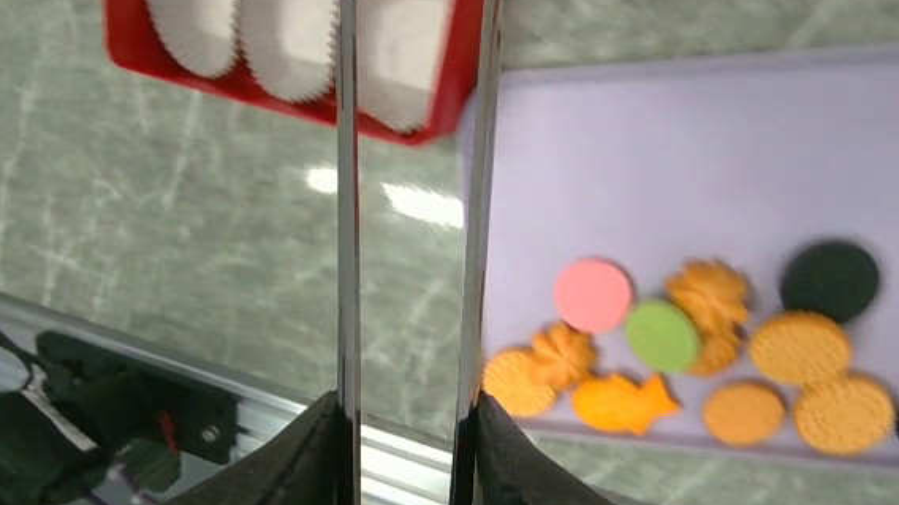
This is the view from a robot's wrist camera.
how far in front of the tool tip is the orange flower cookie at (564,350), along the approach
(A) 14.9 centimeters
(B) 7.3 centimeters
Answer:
A
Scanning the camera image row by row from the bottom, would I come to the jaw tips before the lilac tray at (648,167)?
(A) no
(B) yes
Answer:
B
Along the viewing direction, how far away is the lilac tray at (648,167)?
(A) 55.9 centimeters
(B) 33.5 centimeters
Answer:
B
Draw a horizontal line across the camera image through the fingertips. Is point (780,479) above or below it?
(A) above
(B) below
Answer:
B
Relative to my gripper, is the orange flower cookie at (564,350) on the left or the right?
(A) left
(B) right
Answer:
B
